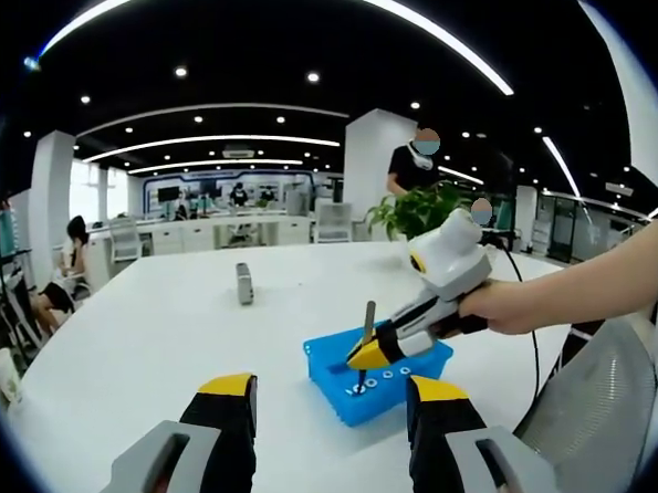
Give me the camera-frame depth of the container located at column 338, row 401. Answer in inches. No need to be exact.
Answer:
8 in
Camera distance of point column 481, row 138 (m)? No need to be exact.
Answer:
3.40 m
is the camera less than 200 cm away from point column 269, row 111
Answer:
No
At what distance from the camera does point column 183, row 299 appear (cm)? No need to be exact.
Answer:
49 cm
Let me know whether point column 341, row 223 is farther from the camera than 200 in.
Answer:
No
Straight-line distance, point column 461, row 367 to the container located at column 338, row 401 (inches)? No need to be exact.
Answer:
8 in
